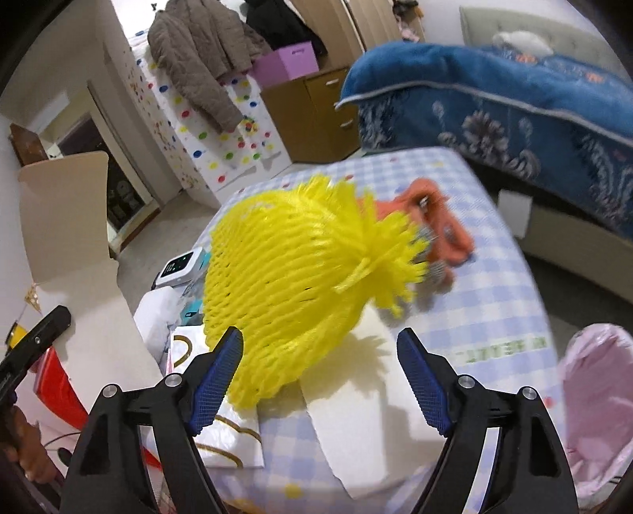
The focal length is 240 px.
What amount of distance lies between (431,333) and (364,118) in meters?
0.56

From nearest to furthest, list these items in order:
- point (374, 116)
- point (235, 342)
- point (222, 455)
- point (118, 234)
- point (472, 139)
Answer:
point (235, 342), point (222, 455), point (472, 139), point (374, 116), point (118, 234)

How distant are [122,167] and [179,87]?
9.601 ft

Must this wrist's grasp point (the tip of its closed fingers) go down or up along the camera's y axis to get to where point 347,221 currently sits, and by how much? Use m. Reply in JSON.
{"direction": "up", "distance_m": 0.060}

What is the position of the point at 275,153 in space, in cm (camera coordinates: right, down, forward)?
(-31.0, -80.2, 154.0)

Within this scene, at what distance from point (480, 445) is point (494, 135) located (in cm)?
49.5

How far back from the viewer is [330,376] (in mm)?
162

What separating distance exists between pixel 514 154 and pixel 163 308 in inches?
24.32

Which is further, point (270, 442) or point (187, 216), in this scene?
point (187, 216)

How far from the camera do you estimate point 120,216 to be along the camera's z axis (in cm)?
299.2

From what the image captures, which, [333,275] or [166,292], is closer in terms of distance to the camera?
[333,275]

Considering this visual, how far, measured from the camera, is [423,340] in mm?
157

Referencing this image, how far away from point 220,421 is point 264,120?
1.69 metres

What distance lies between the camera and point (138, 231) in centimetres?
236.0

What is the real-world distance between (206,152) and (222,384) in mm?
1501

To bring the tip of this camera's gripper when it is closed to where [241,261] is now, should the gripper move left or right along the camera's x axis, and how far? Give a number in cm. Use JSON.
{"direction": "left", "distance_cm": 5.0}

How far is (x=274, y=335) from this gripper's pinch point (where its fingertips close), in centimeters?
2.6

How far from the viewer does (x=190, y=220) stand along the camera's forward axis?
1.71 m

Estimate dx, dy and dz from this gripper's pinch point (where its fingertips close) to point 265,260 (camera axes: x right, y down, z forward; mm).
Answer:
(-31, -41, 5)

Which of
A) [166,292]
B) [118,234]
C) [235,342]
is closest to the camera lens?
[235,342]

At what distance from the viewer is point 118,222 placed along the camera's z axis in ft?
9.85

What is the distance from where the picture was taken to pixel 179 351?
0.17 meters

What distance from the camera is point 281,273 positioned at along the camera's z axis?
127mm

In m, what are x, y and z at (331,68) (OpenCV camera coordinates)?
(0.068, -1.156, 1.060)

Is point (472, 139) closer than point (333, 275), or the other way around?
point (333, 275)

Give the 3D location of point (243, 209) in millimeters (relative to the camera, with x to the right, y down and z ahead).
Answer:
(-52, -41, 157)

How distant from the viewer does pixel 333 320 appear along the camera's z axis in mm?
124
